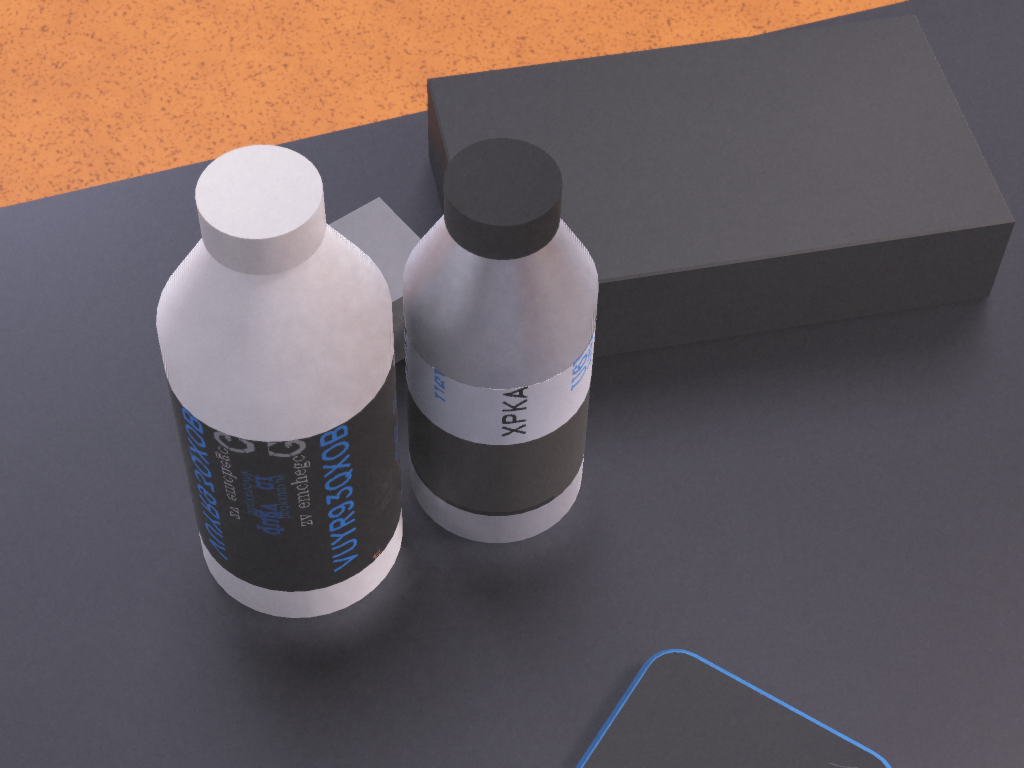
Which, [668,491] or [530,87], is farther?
[530,87]

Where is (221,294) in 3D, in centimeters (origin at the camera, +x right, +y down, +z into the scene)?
(-7.0, -2.2, 45.9)

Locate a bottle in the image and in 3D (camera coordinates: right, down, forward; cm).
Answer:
(499, 348), at (-0.3, -0.9, 49.4)

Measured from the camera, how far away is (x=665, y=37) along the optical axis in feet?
5.832

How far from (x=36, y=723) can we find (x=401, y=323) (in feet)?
0.534

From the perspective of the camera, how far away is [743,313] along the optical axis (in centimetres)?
60.7

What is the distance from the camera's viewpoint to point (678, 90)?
628 mm

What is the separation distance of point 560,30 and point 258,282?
1.365m

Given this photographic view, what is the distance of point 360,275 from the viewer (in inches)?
18.77

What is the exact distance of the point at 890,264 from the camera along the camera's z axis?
60.2 cm

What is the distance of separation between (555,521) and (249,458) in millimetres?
119

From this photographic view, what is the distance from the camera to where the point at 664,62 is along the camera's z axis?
636mm

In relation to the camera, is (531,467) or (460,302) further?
(531,467)

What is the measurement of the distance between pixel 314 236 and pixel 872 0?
145.5 cm

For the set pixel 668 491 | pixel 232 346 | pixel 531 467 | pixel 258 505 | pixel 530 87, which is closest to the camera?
pixel 232 346

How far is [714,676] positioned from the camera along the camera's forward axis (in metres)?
0.534

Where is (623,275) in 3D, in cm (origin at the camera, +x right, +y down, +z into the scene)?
(3.4, -3.3, 58.0)

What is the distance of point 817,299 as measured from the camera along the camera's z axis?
609 millimetres
